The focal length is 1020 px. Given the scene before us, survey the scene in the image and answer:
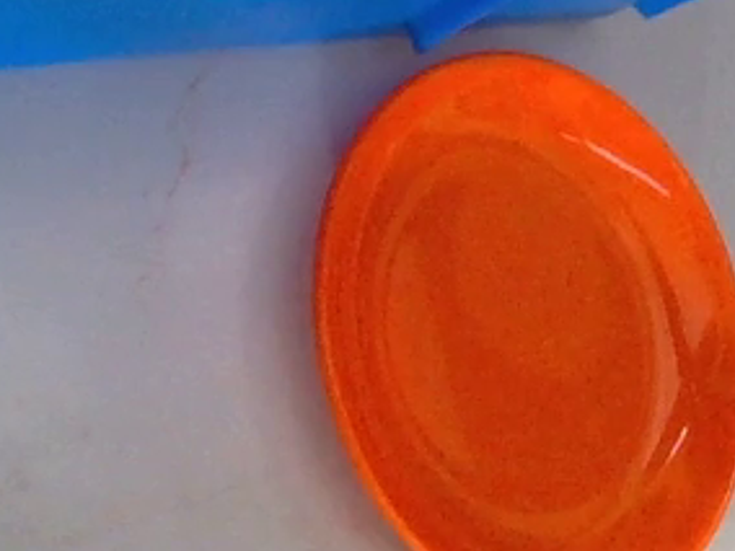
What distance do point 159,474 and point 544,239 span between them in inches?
5.19

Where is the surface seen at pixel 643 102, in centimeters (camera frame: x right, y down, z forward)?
(9.0, -5.7, 34.0)

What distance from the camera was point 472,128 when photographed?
280 mm

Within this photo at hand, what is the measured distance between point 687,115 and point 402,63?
11.9 centimetres

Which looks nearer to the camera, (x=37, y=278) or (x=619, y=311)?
(x=37, y=278)

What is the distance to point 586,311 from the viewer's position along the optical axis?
0.299 meters

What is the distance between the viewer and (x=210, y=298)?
23.7 centimetres

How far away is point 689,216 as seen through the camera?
1.034ft

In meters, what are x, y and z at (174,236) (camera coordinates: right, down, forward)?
(-0.045, -0.009, 0.235)

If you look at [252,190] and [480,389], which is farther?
[480,389]

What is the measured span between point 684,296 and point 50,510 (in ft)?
0.649

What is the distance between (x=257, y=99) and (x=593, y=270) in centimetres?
11.4

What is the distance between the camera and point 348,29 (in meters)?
0.262

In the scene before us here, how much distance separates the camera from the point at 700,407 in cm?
30.7

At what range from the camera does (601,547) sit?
276mm

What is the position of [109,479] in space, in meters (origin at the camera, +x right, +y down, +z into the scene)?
(-0.055, 0.043, 0.216)

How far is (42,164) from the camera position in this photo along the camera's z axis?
22.0 centimetres

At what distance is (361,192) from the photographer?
0.822 feet

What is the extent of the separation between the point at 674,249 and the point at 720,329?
0.028m

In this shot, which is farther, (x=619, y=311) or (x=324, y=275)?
(x=619, y=311)

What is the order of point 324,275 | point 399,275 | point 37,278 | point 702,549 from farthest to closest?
point 702,549 → point 399,275 → point 324,275 → point 37,278

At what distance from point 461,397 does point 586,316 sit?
2.07 inches

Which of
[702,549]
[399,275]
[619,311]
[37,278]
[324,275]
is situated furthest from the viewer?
[619,311]
